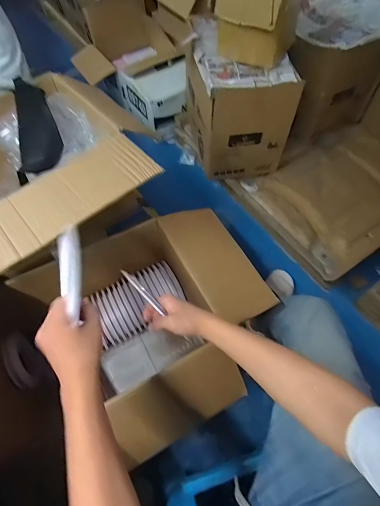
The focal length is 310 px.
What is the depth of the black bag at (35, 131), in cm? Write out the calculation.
Edge pixels: (18, 77), (23, 185)
Actual span ≈ 30.7 cm
Span in pixels = √((23 - 18)² + (185 - 77)²) = 108 px
Distance from the camera = focal length · actual span / span in pixels = 310 · 30.7 / 108 = 88.1 cm
